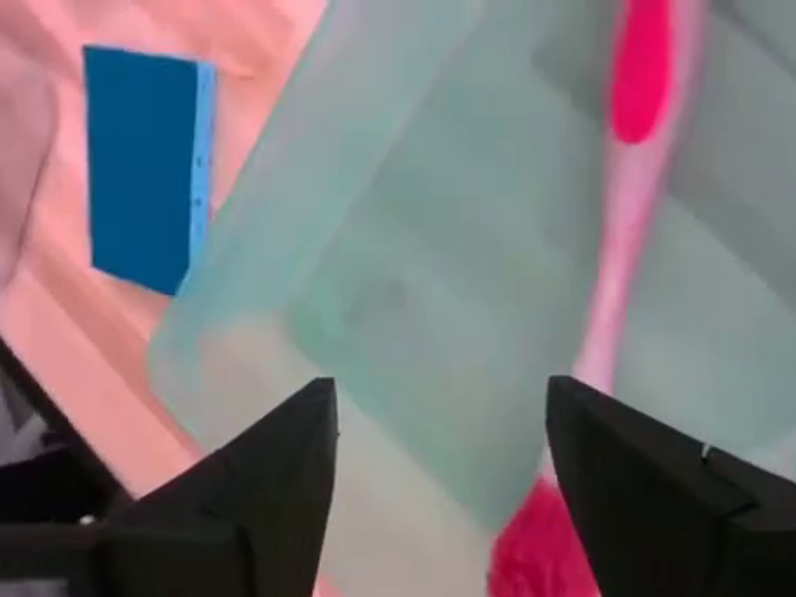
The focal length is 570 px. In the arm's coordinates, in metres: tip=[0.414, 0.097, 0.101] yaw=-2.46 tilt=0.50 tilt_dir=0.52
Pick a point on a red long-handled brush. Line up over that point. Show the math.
Red long-handled brush: at (611, 262)
Where the gripper would land: (571, 292)
Gap right in the image ≈ 0.012 m
Gap up in the image ≈ 0.012 m
Image right, in the arm's axes = (cos(yaw), sin(yaw)) = (cos(-2.46), sin(-2.46)) = (-0.777, -0.630)
Image up, in the arm's axes = (-sin(yaw), cos(yaw)) = (0.630, -0.777)
Move = gap right * image right + gap up * image up = 0.012 * (-0.777, -0.630) + 0.012 * (0.630, -0.777) = (-0.002, -0.017) m
Target = tip + move = (0.414, 0.097) + (-0.002, -0.017) = (0.412, 0.080) m
Length of the move = sqrt((-0.002)^2 + (-0.017)^2) = 0.017 m
Lined up before moving (within 0.02 m)? 0.017 < 0.02, so yes
